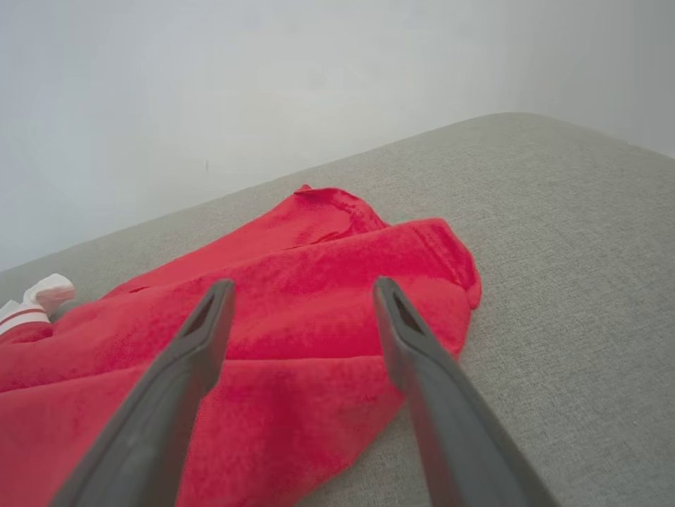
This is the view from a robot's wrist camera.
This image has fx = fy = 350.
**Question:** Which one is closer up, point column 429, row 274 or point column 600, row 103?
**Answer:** Point column 429, row 274.

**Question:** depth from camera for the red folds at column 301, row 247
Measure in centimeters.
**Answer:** 21.9 centimeters.

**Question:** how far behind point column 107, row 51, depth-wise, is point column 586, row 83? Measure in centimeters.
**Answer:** 13.8 centimeters.

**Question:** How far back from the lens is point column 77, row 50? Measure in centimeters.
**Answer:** 50.3 centimeters.

